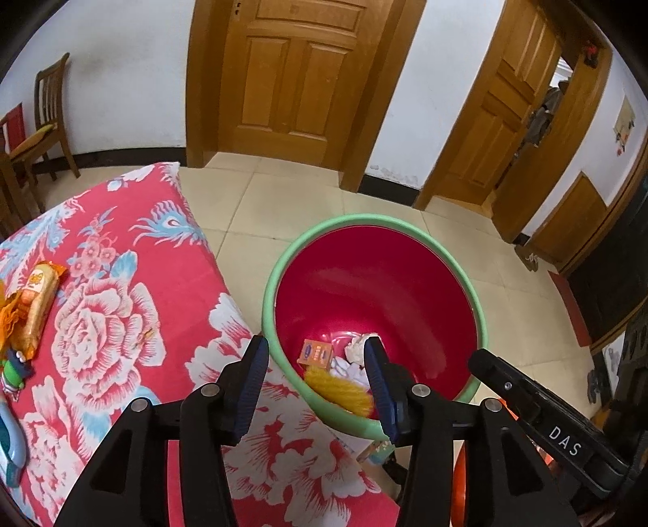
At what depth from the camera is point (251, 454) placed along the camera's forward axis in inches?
4.64

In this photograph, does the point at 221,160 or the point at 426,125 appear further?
the point at 221,160

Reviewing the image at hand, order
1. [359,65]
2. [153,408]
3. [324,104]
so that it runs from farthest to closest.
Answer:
[324,104]
[359,65]
[153,408]

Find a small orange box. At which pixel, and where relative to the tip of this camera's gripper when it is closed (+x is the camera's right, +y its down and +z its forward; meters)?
(315,352), offset (-0.005, 0.089, 0.271)

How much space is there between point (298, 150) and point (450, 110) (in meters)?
0.882

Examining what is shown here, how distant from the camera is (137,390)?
0.120 meters

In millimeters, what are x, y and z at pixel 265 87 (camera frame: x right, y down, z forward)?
(-284, -1016, 1033)

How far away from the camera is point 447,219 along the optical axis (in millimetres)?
1442

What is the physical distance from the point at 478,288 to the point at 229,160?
1560 millimetres

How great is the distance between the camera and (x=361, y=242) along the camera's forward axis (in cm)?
31.6

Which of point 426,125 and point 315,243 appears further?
point 426,125

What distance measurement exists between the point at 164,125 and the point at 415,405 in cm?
152.9

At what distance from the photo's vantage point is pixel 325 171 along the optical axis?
141.6 centimetres

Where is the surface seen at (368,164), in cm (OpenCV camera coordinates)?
(26.0, -59.3, 119.7)

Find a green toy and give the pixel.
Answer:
(14, 369)

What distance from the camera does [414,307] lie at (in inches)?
14.23

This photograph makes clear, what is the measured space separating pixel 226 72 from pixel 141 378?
4.822 feet

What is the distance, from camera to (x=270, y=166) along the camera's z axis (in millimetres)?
1330

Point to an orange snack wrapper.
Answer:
[39, 307]

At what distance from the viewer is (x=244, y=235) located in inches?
38.46
